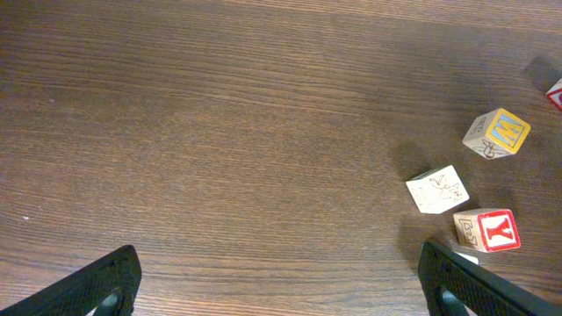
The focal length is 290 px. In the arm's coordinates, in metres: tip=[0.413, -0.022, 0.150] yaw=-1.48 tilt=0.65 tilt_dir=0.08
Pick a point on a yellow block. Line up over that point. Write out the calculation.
Yellow block: at (507, 131)
Spot straight below the gripper: (277, 231)
Gap right in the picture ≈ 0.195 m
Gap up in the picture ≈ 0.086 m
Picture right, in the arm's axes = (cos(yaw), sin(yaw)) = (cos(-1.48), sin(-1.48)) = (0.091, -0.996)
Picture up, in the arm's axes = (-sin(yaw), cos(yaw)) = (0.996, 0.091)
Move = gap right × picture right + gap up × picture up = 0.195 × (0.091, -0.996) + 0.086 × (0.996, 0.091) = (0.103, -0.186) m
New position = tip + move = (0.413, -0.022) + (0.103, -0.186) = (0.516, -0.208) m
Distance to move = √(0.103² + (-0.186)²) = 0.213 m
Already lined up (within 0.02 m)? 0.213 ≥ 0.02, so no
